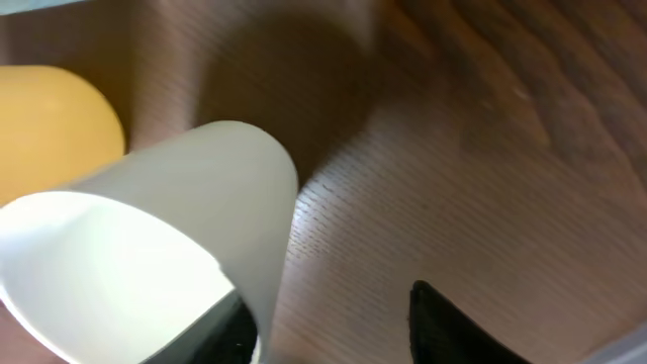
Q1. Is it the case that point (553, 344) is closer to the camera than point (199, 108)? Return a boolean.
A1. false

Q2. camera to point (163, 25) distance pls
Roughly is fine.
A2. 13 cm

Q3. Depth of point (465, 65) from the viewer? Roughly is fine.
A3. 12 cm

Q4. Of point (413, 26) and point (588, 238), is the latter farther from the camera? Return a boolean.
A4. true

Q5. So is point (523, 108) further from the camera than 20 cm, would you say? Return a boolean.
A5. false

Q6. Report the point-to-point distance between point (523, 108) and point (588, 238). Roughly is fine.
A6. 7 cm

